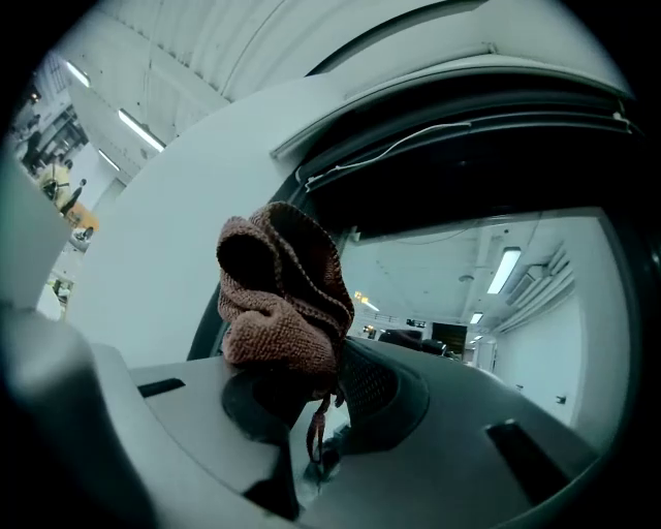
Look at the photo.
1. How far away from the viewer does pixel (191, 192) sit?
~21.0 centimeters
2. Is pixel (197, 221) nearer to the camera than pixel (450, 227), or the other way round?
pixel (197, 221)
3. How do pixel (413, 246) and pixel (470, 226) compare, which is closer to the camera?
pixel (470, 226)
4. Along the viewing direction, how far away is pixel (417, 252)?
~209.1 centimeters
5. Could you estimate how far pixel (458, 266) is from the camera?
~194.3 centimeters
